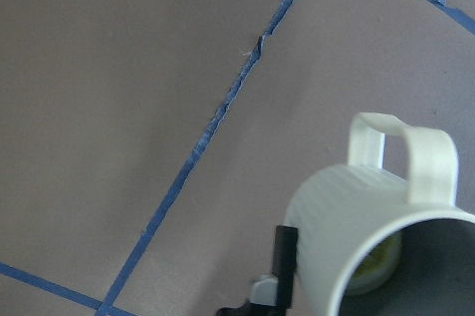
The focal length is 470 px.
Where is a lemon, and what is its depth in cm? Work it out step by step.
Position in the image: (383, 259)
Edges: (349, 295), (401, 244)
Span in pixels = √((401 − 349)² + (295 − 244)²) = 73 px
Real span ≈ 3.8 cm
Depth = focal length × real span / span in pixels = 470 × 3.8 / 73 = 24.5 cm
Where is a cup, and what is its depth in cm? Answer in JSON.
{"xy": [353, 219], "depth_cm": 18.6}
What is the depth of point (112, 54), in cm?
38.0
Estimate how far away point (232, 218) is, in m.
0.434
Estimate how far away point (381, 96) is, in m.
0.428
